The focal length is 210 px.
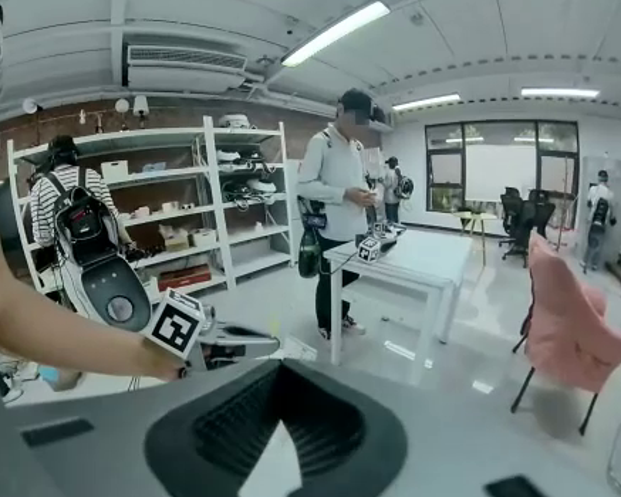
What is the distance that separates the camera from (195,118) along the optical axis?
7.195 ft

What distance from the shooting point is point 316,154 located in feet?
3.47

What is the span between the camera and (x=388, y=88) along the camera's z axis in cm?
289.4

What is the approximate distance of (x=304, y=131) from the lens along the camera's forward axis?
3239mm

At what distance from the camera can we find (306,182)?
3.562 feet

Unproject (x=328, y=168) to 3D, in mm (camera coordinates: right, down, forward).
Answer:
(100, -414, 1084)

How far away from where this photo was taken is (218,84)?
185.3cm

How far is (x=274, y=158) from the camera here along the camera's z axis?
9.001ft

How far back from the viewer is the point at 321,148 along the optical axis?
1.05m

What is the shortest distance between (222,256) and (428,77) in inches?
147.06

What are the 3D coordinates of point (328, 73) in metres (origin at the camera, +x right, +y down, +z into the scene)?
(0.298, -2.260, 2.370)

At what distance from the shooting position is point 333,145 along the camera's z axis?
1.07m

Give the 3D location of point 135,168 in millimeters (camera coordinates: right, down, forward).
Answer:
(-1818, -880, 1766)
